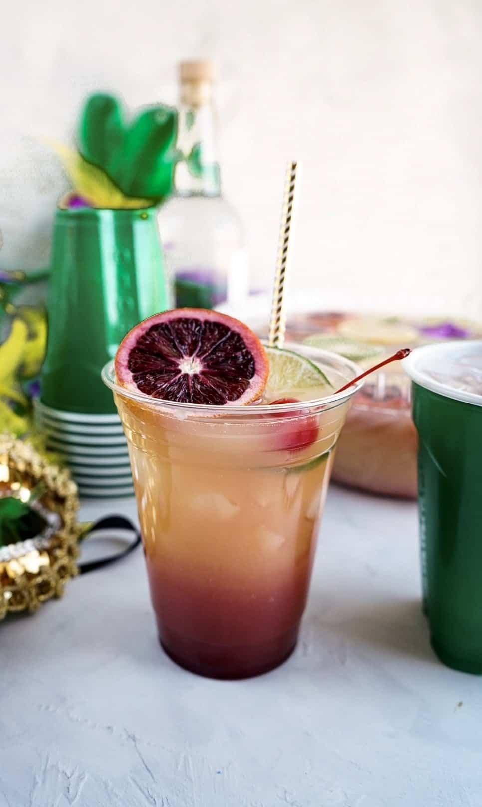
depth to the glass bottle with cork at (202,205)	62 centimeters
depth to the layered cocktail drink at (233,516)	39 centimeters
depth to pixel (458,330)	62 centimeters
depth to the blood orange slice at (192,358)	40 centimeters
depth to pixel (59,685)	41 centimeters
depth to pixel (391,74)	71 centimeters
